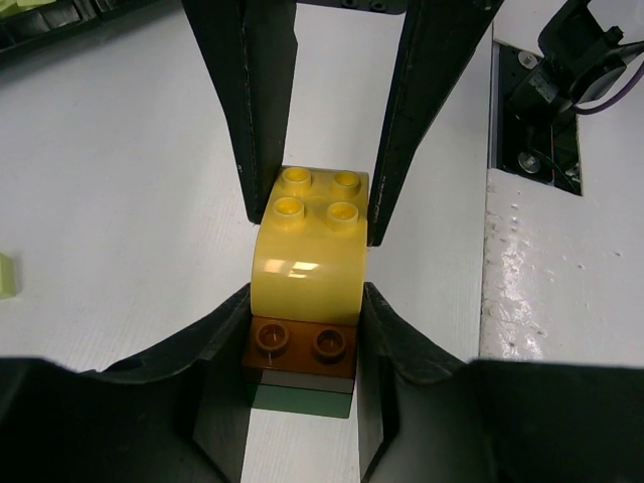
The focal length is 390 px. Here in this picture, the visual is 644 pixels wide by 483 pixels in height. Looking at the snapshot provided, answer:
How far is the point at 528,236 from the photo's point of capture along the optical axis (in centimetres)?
43.0

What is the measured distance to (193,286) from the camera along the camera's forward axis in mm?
334

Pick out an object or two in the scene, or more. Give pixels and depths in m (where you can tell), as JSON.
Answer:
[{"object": "dark green brick", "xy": [302, 401], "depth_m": 0.112}, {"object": "yellow rounded brick", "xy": [306, 257], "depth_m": 0.107}, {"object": "loose lime brick", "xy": [5, 277]}, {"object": "orange-brown brick", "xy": [300, 345], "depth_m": 0.107}]

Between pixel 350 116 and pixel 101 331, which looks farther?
pixel 350 116

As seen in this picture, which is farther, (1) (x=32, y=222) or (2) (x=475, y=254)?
(2) (x=475, y=254)

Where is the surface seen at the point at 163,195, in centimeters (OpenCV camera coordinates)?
(-13.9, -4.7, 35.4)

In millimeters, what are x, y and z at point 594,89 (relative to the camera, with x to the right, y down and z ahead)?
(274, -157, 386)

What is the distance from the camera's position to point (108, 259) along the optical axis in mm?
325

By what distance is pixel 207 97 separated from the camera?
398 millimetres

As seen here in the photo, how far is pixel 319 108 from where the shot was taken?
1.393 feet

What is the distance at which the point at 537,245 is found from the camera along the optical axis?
16.91 inches

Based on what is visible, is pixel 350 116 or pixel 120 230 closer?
pixel 120 230

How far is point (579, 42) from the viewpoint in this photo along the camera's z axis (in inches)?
14.47

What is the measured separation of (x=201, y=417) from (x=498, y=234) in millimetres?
414

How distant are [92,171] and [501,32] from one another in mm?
537

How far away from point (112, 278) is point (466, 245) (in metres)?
0.34

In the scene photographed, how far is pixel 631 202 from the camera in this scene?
482 millimetres

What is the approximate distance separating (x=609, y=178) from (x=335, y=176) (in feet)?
1.69
